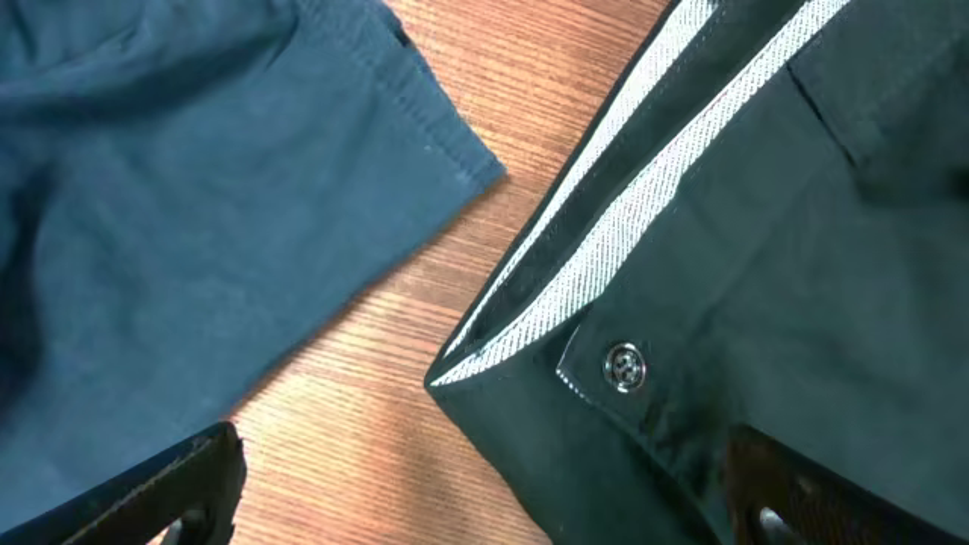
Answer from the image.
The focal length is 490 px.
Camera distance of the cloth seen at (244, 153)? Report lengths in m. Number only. 0.160
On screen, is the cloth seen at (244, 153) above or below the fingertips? above
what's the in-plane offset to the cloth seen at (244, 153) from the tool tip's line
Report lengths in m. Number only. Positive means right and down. [-0.078, -0.037]
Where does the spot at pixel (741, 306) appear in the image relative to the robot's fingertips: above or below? above
